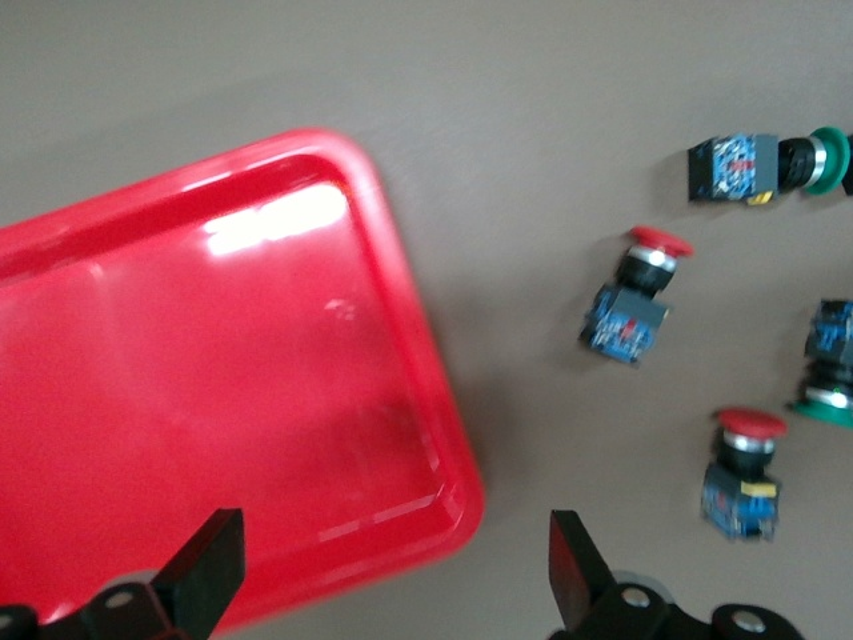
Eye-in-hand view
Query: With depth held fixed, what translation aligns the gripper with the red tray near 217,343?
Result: 12.0 cm left, then 3.8 cm up
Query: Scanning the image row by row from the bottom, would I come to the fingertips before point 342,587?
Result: no
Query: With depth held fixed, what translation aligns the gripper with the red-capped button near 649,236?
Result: 13.6 cm right, then 10.2 cm up
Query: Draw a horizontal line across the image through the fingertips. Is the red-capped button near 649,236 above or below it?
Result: above
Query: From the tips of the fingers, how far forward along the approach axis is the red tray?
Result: roughly 15.4 cm
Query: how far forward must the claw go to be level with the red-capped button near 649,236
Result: roughly 14.1 cm
